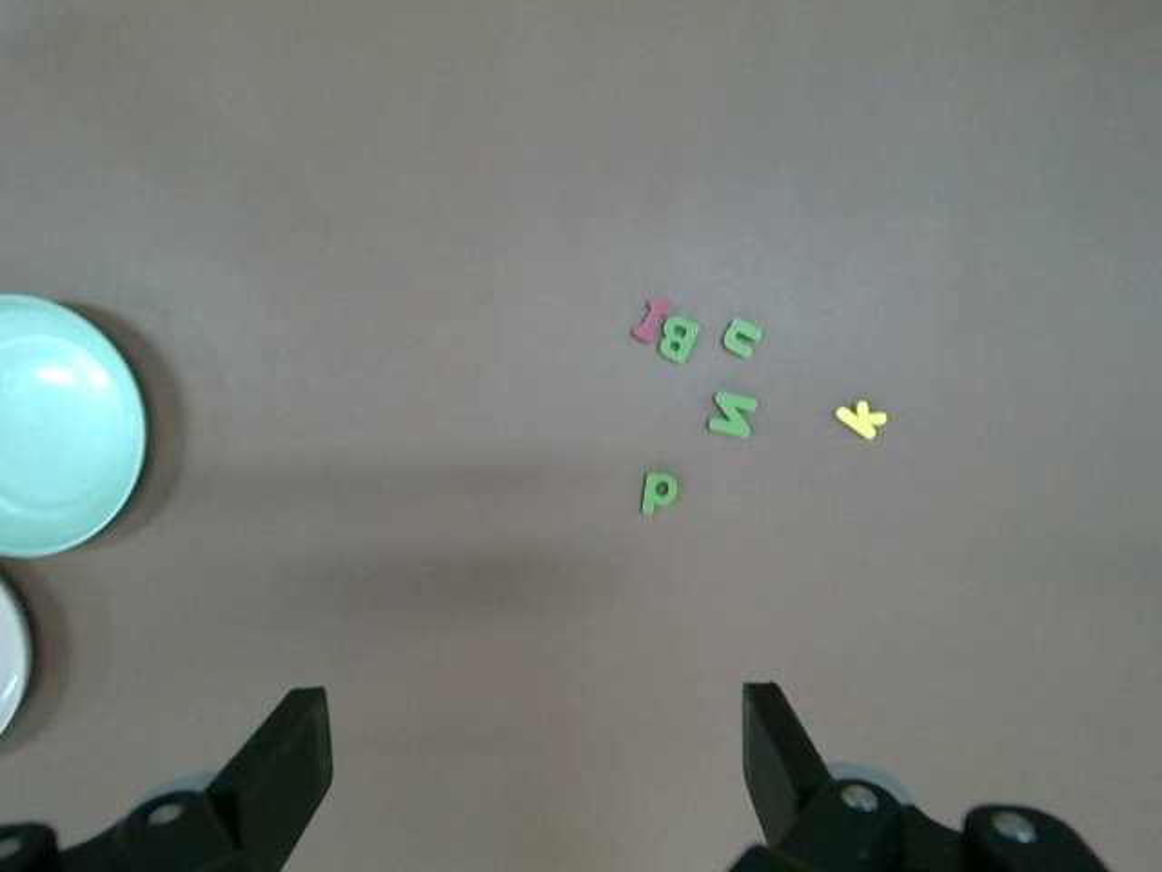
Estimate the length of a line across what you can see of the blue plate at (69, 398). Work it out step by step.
Physical size ~ 17.8 cm
Edges: (72, 313), (72, 545)
Size in pixels = 545 - 313 = 232 px
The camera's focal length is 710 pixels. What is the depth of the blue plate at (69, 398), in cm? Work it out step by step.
Distance from the camera = focal length * physical size / size in pixels = 710 * 17.8 / 232 = 54.5 cm
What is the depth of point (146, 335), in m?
0.545
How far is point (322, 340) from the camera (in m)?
0.541
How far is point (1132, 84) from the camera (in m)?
0.501
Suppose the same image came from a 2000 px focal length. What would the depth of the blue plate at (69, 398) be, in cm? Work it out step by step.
Distance from the camera = focal length * physical size / size in pixels = 2000 * 17.8 / 232 = 153.4 cm
